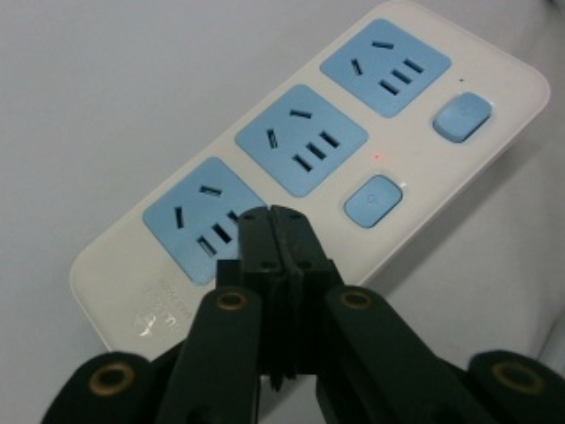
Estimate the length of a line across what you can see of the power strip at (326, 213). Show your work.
Physical size ≈ 7.0 cm
Endpoints: (246, 116), (375, 272)
Size in the image = √((375 − 246)² + (272 − 116)²) = 202 px
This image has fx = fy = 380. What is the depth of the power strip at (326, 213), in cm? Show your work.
Distance from the camera = focal length × physical size ÷ size in the image = 380 × 7.0 ÷ 202 = 13.2 cm
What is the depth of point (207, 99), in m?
0.184
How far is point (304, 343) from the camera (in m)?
0.079
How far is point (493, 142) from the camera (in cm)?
12.4
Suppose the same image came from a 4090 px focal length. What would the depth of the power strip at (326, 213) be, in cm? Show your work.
Distance from the camera = focal length × physical size ÷ size in the image = 4090 × 7.0 ÷ 202 = 141.7 cm
